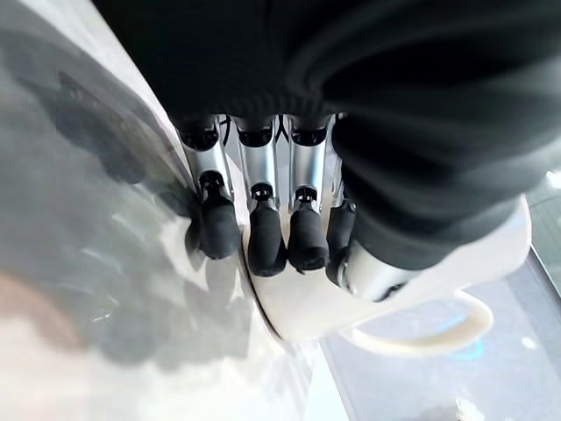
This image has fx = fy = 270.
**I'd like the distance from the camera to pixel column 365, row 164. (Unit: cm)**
7.2 cm

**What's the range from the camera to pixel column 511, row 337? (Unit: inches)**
14.4 in

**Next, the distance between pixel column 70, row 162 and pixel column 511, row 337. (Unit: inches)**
19.6 in

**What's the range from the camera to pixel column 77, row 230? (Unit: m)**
0.069 m

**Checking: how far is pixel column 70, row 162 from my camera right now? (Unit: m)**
0.074 m

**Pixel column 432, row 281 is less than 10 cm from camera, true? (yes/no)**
no

